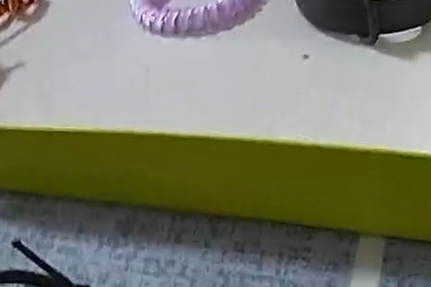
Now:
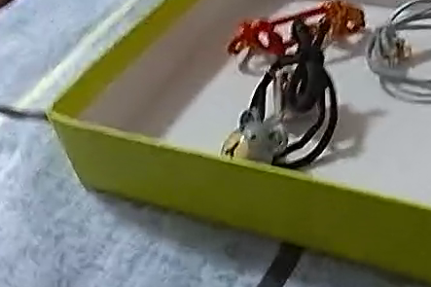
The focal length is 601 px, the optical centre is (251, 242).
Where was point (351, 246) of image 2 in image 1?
out of view
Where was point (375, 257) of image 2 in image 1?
out of view
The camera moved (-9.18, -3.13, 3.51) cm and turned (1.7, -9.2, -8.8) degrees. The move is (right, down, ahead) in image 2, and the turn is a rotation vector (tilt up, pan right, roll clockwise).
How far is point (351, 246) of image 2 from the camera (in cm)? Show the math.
Match in image 1: out of view, so can't triangulate
Estimated depth: about 16.1 cm
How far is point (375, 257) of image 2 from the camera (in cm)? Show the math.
Match in image 1: out of view, so can't triangulate
Estimated depth: about 16.0 cm
